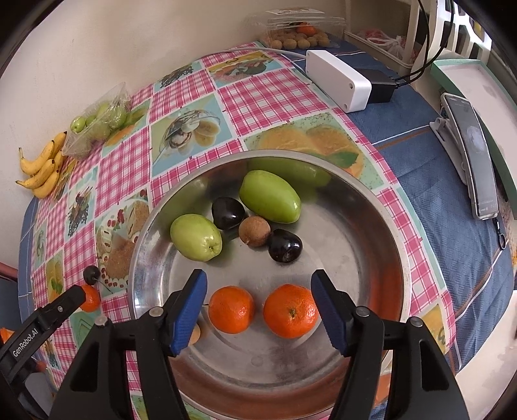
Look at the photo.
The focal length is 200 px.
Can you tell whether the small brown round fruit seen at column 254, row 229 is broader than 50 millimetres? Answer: no
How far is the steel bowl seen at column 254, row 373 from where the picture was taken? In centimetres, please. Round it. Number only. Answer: 13
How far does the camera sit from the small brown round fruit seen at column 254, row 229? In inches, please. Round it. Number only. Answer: 6
